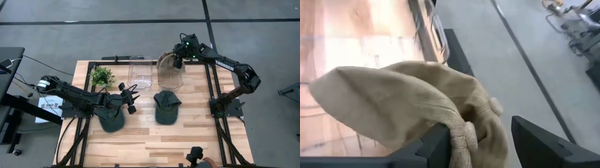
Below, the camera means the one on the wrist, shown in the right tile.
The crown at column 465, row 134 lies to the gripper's left.
